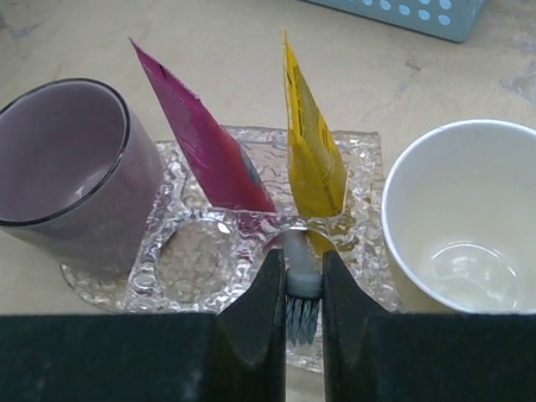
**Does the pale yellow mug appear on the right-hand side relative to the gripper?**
yes

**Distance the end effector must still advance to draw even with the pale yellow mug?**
7.4 cm

